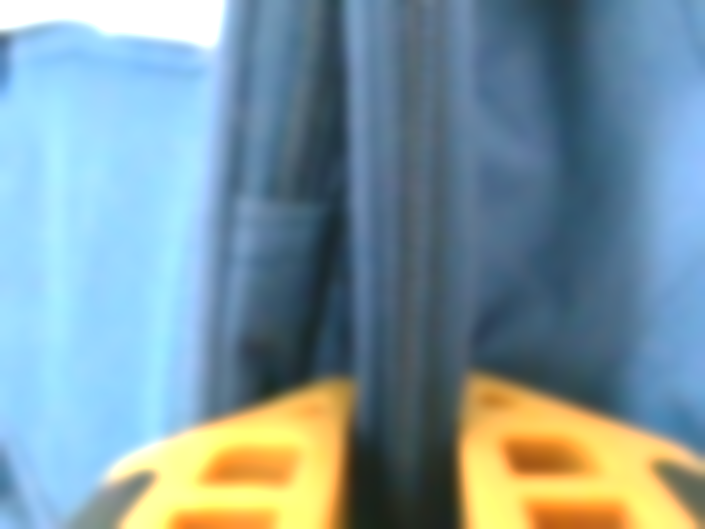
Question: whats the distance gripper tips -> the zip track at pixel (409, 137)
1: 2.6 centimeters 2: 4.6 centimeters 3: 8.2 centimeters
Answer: 2

